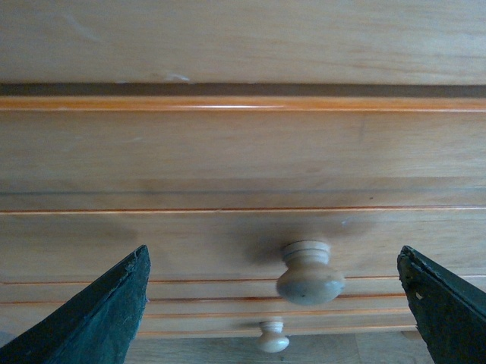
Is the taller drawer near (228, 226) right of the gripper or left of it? Left
